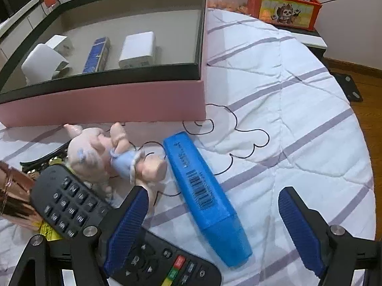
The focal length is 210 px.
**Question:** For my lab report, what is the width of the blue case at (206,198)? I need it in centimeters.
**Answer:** 2.5 centimeters, roughly.

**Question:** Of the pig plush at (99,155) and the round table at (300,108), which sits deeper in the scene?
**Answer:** Farther: the round table

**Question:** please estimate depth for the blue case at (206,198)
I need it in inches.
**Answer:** The depth is 5.0 inches.

